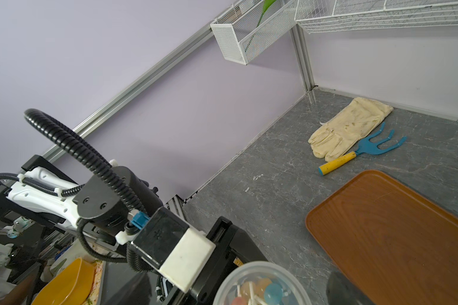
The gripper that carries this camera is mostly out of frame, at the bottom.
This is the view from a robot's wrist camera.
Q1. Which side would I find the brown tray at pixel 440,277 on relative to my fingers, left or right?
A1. Right.

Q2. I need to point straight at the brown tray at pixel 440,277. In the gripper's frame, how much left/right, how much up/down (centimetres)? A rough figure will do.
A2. Right by 34 centimetres; down by 21 centimetres.

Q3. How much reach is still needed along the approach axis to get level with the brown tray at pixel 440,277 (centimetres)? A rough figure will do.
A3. 17 centimetres.

